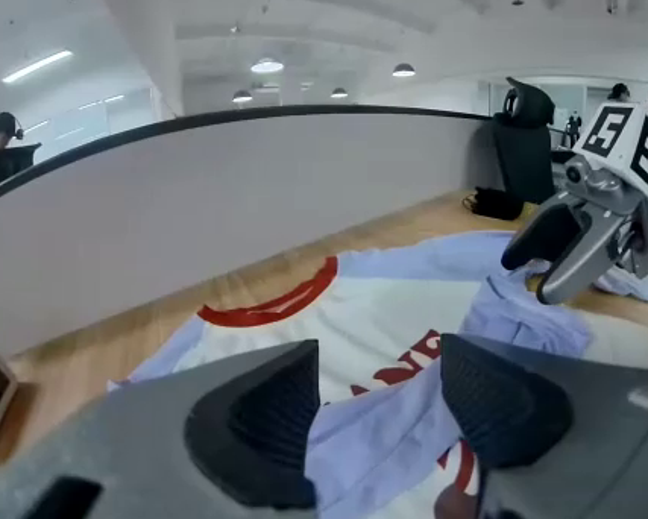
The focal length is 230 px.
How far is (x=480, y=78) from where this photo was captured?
3.234 meters

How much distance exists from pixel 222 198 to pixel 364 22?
18.032ft

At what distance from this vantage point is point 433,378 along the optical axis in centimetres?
15.9

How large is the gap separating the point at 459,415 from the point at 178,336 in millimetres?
293

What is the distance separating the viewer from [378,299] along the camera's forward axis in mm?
274

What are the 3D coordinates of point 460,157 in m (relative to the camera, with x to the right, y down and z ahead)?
(0.412, -0.313, 0.576)

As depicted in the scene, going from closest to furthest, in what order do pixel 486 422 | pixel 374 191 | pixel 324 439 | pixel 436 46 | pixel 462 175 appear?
1. pixel 486 422
2. pixel 324 439
3. pixel 374 191
4. pixel 462 175
5. pixel 436 46

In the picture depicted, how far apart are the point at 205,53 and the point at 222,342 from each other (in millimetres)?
5869

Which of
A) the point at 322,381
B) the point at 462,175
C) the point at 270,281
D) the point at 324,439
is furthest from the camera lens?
the point at 462,175

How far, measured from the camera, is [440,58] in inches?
141.35

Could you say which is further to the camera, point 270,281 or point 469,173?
point 469,173

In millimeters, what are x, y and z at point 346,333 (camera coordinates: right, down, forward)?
(22, 78, 239)

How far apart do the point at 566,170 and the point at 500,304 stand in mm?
160

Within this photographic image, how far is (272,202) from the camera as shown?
0.383m

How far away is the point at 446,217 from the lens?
457 mm

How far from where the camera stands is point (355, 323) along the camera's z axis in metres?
0.248

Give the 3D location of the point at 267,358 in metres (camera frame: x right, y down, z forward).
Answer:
(-0.020, 0.034, 0.078)

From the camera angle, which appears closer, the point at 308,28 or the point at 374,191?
the point at 374,191

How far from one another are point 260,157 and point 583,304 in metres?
0.502

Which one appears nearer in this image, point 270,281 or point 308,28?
point 270,281

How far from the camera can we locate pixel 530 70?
2.363 meters

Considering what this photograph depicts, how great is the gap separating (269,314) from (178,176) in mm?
231

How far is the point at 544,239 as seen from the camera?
17.7cm
